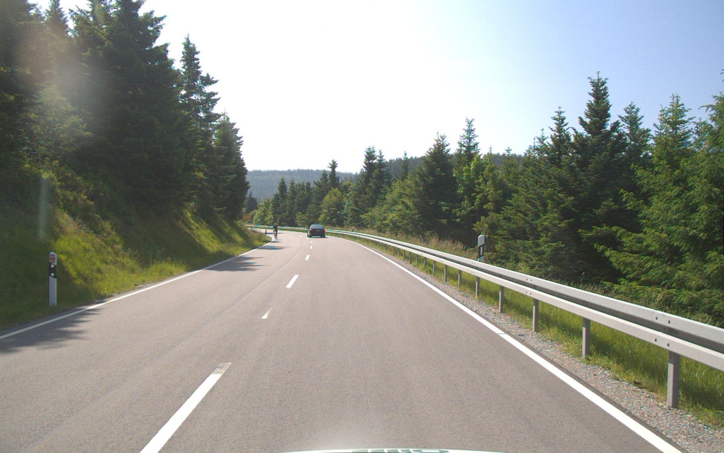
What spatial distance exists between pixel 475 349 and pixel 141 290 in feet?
33.4

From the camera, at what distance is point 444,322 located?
31.8 ft

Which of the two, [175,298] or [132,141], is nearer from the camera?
[175,298]

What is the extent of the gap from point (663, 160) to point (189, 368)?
1839 centimetres

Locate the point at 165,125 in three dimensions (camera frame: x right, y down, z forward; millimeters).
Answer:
(-10312, -4745, 31047)

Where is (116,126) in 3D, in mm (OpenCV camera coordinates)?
(-13328, -4858, 32320)

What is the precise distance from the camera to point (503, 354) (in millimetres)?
7254

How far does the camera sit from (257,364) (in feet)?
22.2

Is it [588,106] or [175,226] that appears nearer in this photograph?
[588,106]

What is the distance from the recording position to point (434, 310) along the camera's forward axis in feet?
36.6

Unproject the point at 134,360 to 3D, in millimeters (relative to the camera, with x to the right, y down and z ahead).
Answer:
(-2684, 1507, 7016)

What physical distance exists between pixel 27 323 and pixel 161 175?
21476 millimetres

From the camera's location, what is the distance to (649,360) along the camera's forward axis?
20.9 feet

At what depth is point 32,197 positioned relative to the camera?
19926mm

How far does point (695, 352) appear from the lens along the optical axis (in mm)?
5089

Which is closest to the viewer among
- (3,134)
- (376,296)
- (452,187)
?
(376,296)

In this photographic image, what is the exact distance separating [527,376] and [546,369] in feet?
1.43

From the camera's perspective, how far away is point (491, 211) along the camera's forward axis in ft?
148

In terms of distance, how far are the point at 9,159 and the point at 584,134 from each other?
74.1 feet

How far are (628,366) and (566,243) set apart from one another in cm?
2191

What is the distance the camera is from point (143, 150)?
29165mm

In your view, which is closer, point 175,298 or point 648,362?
point 648,362

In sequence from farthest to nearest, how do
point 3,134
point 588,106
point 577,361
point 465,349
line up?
1. point 588,106
2. point 3,134
3. point 465,349
4. point 577,361
